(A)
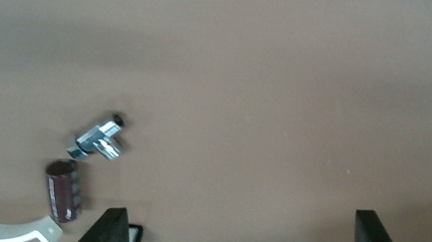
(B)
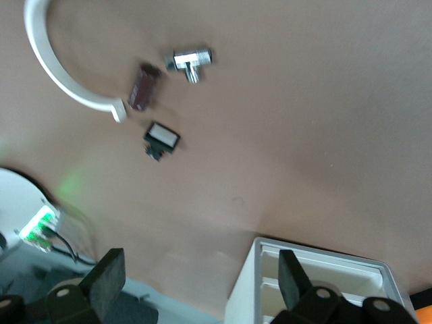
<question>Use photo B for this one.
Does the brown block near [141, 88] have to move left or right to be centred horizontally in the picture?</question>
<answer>Right</answer>
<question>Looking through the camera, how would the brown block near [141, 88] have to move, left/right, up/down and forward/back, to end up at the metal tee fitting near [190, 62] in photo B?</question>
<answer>Right by 0.069 metres, up by 0.024 metres, back by 0.027 metres</answer>
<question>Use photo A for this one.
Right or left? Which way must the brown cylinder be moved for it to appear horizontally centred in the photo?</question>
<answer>Right</answer>
